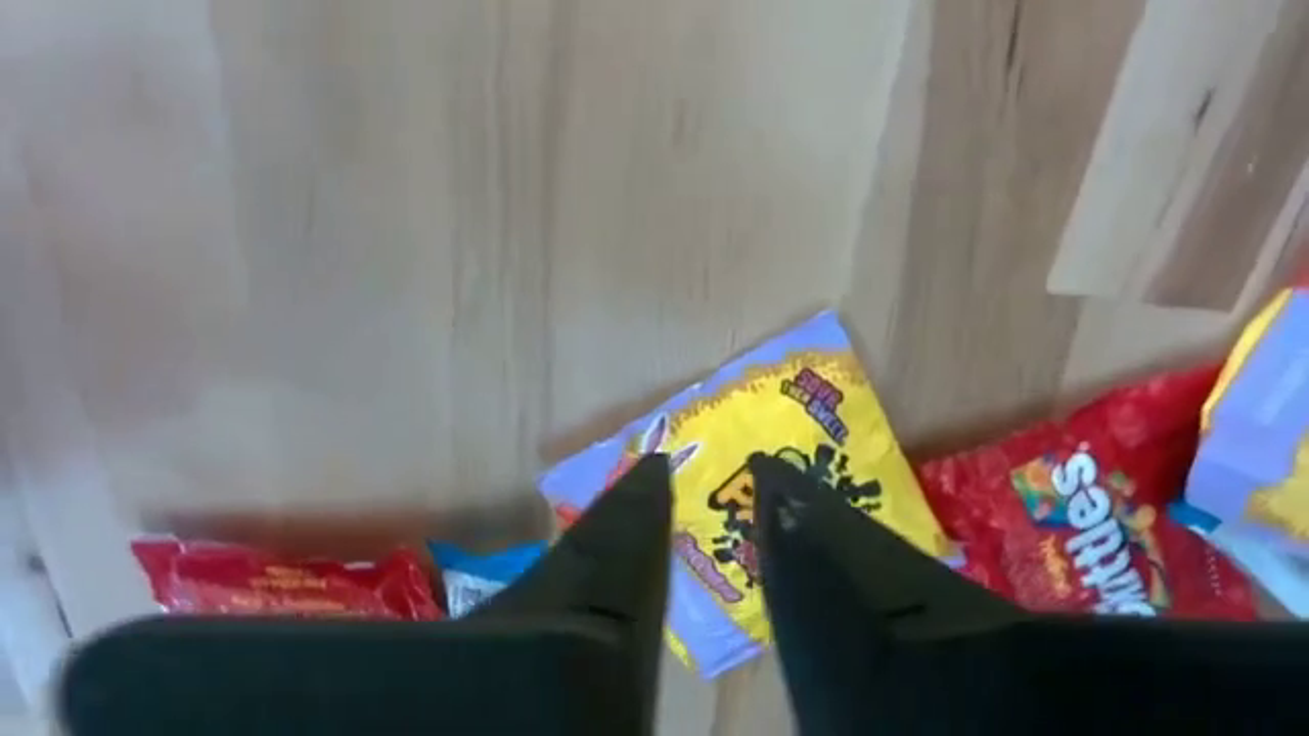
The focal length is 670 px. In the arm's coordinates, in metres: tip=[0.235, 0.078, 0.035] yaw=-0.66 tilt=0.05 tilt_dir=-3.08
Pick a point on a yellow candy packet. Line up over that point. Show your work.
Yellow candy packet: at (788, 405)
Going straight down, the gripper lands at: (711, 376)
Error right in the picture: about 0.018 m
Error up in the picture: about -0.007 m
Picture right, in the arm's axes = (cos(yaw), sin(yaw)) = (cos(-0.66), sin(-0.66)) = (0.790, -0.613)
Picture up, in the arm's axes = (-sin(yaw), cos(yaw)) = (0.613, 0.790)
Move = error right * picture right + error up * picture up = 0.018 * (0.790, -0.613) + (-0.007) * (0.613, 0.790) = (0.010, -0.017) m
New position = tip + move = (0.235, 0.078) + (0.010, -0.017) = (0.245, 0.061) m
Distance to move = sqrt(0.010^2 + (-0.017)^2) = 0.01972 m
Already lined up (within 0.02 m)? 0.01972 < 0.02, so yes
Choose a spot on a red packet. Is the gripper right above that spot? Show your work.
Red packet: at (211, 575)
Going straight down, the gripper lands at: (711, 376)
Error right in the picture: about -0.129 m
Error up in the picture: about -0.054 m
Picture right, in the arm's axes = (cos(yaw), sin(yaw)) = (cos(-0.66), sin(-0.66)) = (0.790, -0.613)
Picture up, in the arm's axes = (-sin(yaw), cos(yaw)) = (0.613, 0.790)
Move = error right * picture right + error up * picture up = -0.129 * (0.790, -0.613) + (-0.054) * (0.613, 0.790) = (-0.135, 0.036) m
New position = tip + move = (0.235, 0.078) + (-0.135, 0.036) = (0.100, 0.114) m
Distance to move = sqrt((-0.135)^2 + 0.036^2) = 0.140 m
Lined up (within 0.02 m)? 0.140 >= 0.02, so no
